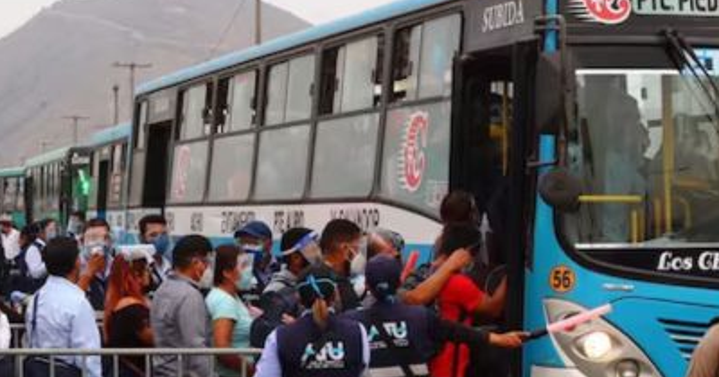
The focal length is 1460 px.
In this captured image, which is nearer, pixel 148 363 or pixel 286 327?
pixel 286 327

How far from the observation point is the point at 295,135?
492 inches

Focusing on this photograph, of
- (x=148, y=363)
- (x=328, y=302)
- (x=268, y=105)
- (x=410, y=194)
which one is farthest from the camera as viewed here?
(x=268, y=105)

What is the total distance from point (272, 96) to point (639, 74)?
18.1 feet

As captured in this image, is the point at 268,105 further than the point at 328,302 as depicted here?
Yes

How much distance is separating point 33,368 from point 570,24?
354 cm

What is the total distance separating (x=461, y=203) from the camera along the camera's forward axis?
8147 mm

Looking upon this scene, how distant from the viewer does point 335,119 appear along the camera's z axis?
460 inches

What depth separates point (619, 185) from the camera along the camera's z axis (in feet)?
26.9

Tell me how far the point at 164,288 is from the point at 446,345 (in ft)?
5.25

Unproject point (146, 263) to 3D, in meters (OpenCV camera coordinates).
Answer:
(-1.29, 0.45, 8.86)

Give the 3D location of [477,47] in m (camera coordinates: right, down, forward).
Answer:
(0.75, -0.90, 9.34)

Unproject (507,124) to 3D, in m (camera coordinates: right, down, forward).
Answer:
(0.93, -0.40, 9.20)

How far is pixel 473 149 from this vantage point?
929 centimetres

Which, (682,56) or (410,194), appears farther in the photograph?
(410,194)

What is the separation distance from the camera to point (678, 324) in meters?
8.14

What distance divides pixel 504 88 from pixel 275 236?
4081 mm

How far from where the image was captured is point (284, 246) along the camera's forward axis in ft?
29.2

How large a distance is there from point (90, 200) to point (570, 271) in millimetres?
24771

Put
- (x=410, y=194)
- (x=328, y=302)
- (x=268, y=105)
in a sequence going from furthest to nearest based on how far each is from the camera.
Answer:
1. (x=268, y=105)
2. (x=410, y=194)
3. (x=328, y=302)

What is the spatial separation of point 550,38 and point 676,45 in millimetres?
743

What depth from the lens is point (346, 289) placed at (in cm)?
658

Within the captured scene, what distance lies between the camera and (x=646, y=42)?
27.4 feet
